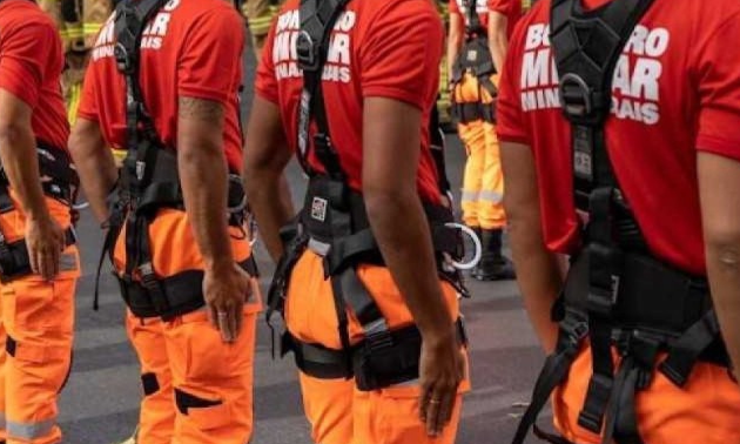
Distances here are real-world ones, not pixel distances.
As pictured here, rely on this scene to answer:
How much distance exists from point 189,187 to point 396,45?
3.32 ft

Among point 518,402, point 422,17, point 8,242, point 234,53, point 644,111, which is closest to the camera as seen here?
point 644,111

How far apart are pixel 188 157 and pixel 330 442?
3.00 feet

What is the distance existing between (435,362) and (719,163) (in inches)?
50.7

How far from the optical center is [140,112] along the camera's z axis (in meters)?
4.93

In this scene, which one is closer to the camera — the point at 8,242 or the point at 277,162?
the point at 277,162

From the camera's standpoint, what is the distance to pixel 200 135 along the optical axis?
462 centimetres

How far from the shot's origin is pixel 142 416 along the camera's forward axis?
521 cm

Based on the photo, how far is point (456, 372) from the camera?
4.00 meters

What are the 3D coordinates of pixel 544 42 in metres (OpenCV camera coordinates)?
(0.35, -0.36, 3.21)

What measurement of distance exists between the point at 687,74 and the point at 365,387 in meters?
1.55

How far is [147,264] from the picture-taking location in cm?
501

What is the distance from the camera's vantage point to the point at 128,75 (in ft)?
16.0

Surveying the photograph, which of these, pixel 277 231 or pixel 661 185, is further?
pixel 277 231

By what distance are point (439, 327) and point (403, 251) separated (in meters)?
0.22

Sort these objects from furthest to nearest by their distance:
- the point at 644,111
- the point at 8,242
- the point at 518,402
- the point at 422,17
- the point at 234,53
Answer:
the point at 518,402 → the point at 8,242 → the point at 234,53 → the point at 422,17 → the point at 644,111

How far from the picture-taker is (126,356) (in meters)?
8.40

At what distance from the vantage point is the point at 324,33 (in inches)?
158

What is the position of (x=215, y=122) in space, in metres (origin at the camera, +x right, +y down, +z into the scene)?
(-0.45, -0.29, 4.65)

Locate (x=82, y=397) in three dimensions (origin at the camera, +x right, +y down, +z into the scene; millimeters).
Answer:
(-1374, 840, 7653)

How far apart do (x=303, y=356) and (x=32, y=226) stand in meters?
1.55

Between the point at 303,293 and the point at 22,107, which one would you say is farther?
the point at 22,107

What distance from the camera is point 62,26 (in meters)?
14.5
